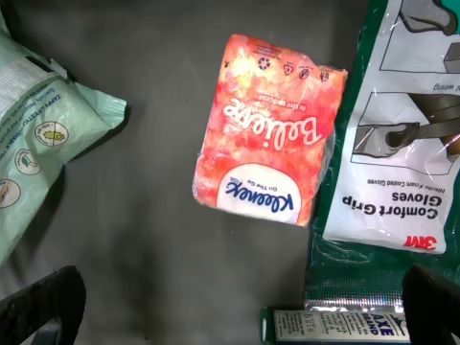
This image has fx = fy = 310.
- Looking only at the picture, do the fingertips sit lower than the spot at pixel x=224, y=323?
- no
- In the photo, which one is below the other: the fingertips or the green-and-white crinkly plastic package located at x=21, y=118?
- the fingertips
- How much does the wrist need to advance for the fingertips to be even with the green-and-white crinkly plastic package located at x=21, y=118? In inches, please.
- 1.9 in
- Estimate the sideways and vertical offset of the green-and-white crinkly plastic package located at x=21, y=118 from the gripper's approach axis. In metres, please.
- 0.088 m to the left and 0.038 m up
